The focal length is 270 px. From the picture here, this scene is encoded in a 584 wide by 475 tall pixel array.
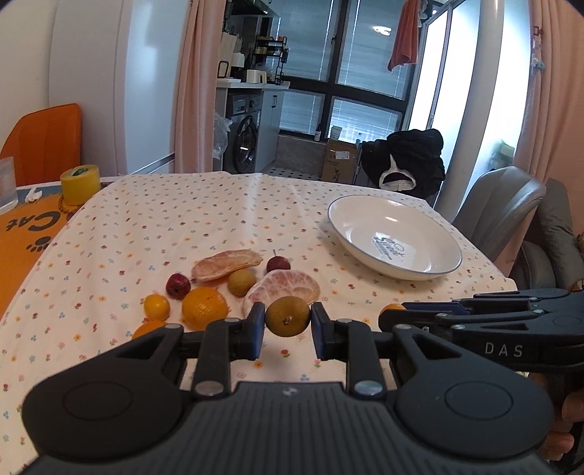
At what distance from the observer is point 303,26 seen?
7.147 feet

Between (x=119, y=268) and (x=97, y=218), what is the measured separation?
0.11 metres

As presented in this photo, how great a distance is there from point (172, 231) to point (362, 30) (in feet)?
9.36

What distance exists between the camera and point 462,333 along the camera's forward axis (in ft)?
0.35

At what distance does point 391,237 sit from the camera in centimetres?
40.7

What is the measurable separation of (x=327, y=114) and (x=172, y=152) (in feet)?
6.48

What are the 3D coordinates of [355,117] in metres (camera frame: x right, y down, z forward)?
(0.690, -1.319, 2.563)

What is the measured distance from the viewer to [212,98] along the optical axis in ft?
3.75

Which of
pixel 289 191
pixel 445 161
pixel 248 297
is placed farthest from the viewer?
pixel 445 161

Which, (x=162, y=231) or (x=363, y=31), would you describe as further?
(x=363, y=31)

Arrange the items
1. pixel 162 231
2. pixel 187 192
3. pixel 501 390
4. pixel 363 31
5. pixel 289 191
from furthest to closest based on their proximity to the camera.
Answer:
pixel 363 31, pixel 289 191, pixel 187 192, pixel 162 231, pixel 501 390

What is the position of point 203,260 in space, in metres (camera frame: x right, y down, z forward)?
(-0.089, 0.017, 0.271)

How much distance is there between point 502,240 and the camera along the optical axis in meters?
0.83

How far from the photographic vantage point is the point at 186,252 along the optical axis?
309mm

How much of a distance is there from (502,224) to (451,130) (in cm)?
72.9

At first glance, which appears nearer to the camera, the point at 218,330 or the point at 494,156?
the point at 218,330

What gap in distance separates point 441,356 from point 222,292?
0.23 metres

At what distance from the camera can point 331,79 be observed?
2379 mm

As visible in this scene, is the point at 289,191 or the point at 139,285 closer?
the point at 139,285

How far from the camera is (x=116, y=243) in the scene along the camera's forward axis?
0.30 metres

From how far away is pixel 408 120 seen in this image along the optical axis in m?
2.26

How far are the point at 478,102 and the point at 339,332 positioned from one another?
1.43 m

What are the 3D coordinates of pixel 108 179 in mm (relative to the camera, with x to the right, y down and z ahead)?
(-383, -137, 470)
